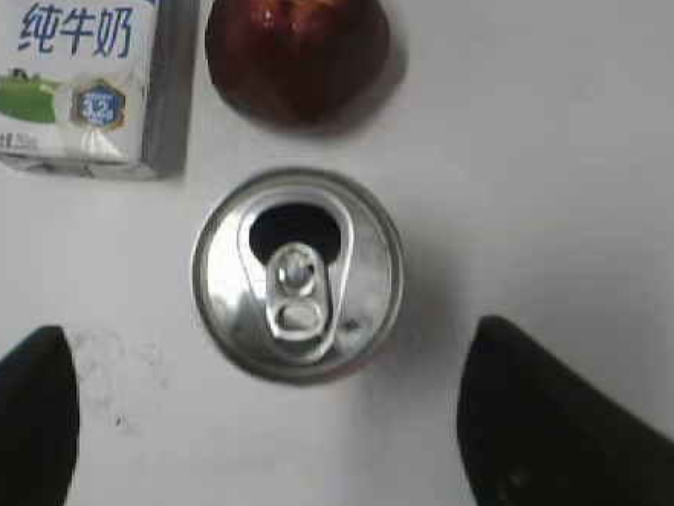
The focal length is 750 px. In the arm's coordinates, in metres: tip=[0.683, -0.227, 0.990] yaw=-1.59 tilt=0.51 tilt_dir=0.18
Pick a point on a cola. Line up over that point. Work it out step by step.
Cola: at (297, 272)
Going straight down, the gripper lands at: (291, 352)
Gap right in the image ≈ 0.001 m
Gap up in the image ≈ 0.019 m
Image right, in the arm's axes = (cos(yaw), sin(yaw)) = (cos(-1.59), sin(-1.59)) = (-0.019, -1.000)
Image up, in the arm's axes = (-sin(yaw), cos(yaw)) = (1.000, -0.019)
Move = gap right × image right + gap up × image up = 0.001 × (-0.019, -1.000) + 0.019 × (1.000, -0.019) = (0.019, -0.001) m
Target = tip + move = (0.683, -0.227) + (0.019, -0.001) = (0.702, -0.228) m
Distance to move = √(0.019² + (-0.001)²) = 0.019 m
Already lined up (within 0.02 m)? 0.019 < 0.02, so yes
